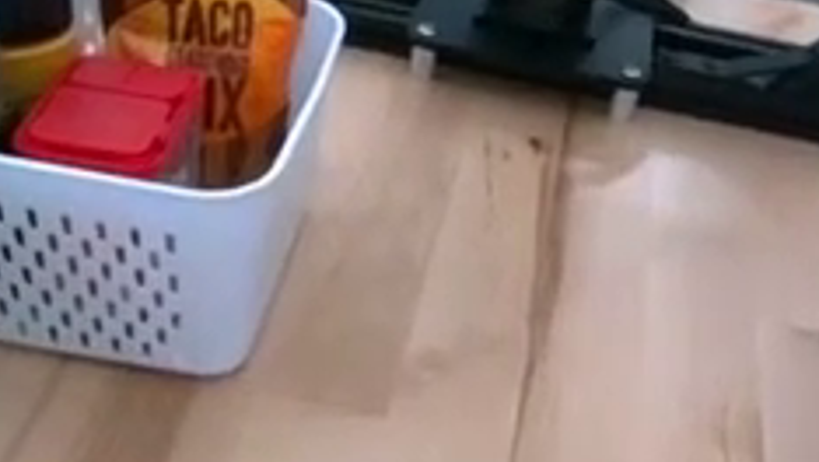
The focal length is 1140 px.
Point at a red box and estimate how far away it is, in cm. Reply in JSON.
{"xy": [113, 124], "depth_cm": 36.2}
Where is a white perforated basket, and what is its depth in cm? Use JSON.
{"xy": [82, 264], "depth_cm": 36.5}
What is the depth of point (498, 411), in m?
0.42
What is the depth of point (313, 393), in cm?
40.9
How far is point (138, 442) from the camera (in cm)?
38.0
